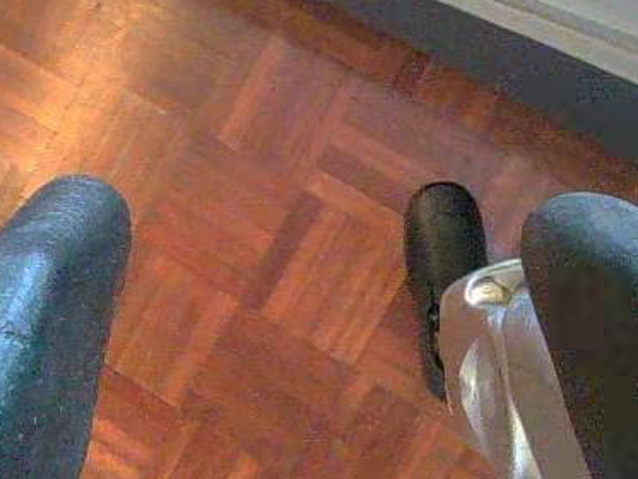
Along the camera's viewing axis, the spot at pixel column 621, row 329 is 0.080 metres out.
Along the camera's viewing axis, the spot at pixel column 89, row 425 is 0.089 metres out.
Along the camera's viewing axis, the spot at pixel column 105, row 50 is 0.684 metres out.
